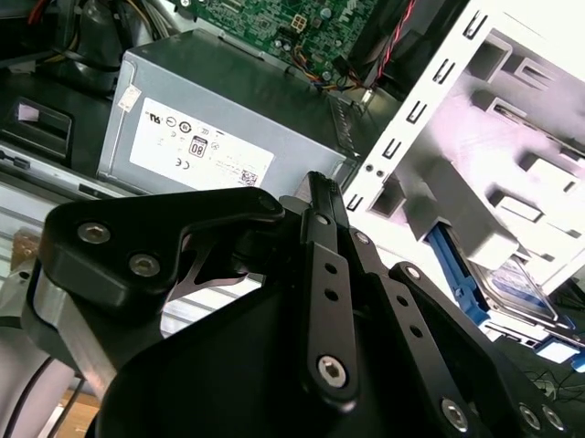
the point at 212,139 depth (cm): 20.8
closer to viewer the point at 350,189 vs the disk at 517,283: point at 350,189
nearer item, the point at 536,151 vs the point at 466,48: point at 466,48
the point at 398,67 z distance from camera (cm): 18.8
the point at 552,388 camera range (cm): 184.8
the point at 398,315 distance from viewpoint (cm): 8.7
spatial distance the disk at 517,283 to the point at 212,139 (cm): 30.0
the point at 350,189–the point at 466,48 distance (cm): 8.8
